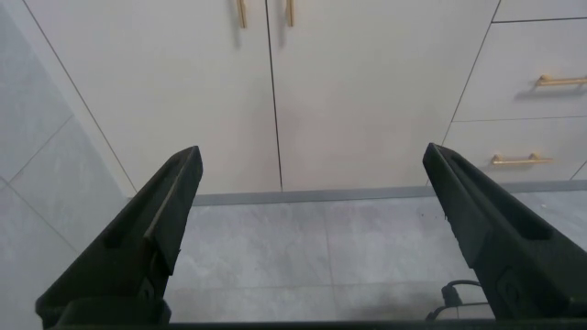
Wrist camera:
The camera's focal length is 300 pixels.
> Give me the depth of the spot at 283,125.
0.701 metres.
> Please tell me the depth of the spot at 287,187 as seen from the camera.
0.858 metres.
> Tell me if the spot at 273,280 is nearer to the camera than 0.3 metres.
No.
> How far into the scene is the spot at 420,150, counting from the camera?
0.772 metres.
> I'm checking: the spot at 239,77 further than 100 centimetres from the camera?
No.
